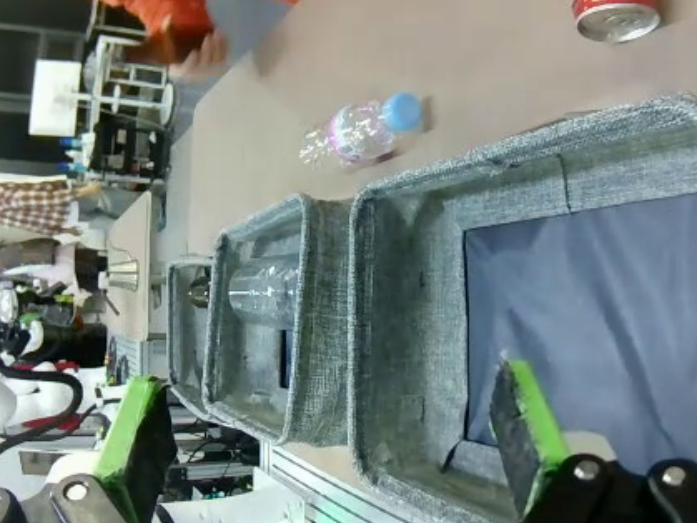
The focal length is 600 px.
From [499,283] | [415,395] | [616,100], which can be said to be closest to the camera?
[616,100]

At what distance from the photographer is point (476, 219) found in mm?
435

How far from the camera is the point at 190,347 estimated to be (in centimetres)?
101.2

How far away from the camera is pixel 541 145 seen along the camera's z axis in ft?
0.974

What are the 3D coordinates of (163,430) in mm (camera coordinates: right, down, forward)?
(-44, 41, 138)

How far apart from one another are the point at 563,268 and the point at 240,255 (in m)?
0.471

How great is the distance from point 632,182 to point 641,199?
0.42 inches

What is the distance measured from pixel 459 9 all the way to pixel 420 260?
0.214m

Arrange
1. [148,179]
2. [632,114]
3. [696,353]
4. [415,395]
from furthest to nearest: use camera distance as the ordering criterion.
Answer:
[148,179], [415,395], [696,353], [632,114]

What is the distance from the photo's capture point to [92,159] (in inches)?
182.53

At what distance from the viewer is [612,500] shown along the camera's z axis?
0.097m

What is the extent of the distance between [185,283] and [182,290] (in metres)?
0.015

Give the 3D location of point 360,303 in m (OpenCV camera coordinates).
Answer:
(0.009, 0.031, 0.441)

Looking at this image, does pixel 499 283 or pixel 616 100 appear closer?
pixel 616 100

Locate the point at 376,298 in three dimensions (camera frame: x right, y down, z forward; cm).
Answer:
(2.1, 2.8, 45.1)

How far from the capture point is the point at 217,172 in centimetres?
104.7

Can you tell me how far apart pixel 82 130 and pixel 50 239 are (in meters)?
0.958

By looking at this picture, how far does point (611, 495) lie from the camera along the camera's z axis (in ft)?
0.322

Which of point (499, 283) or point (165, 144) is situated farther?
point (165, 144)

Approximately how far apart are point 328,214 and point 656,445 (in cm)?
31.6

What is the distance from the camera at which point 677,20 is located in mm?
296

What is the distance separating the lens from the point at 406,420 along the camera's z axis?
46.5cm
